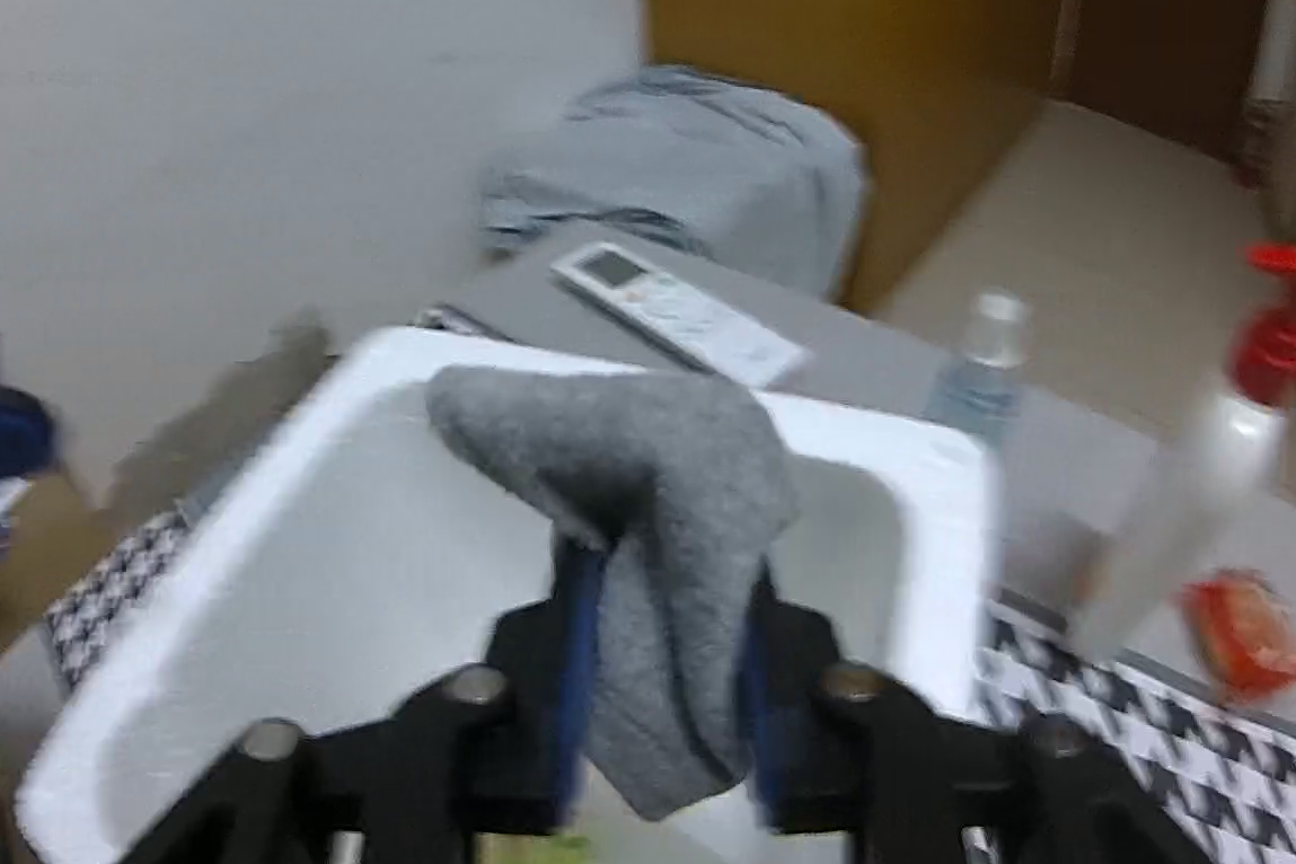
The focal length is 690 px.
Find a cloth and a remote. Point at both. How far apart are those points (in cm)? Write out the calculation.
Cloth: pixel (749, 178), depth ≈ 114.0 cm
Remote: pixel (705, 332), depth ≈ 42.6 cm
Offset across the image ≈ 33.1 cm
Depth offset = 114.0 - 42.6 = 71.4 cm
Straight-line distance = sqrt(offset across the image^2 + depth offset^2) = sqrt(33.1^2 + 71.4^2) = 78.7 cm
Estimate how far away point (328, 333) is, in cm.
115.7
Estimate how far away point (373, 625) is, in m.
0.191
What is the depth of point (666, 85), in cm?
143.7
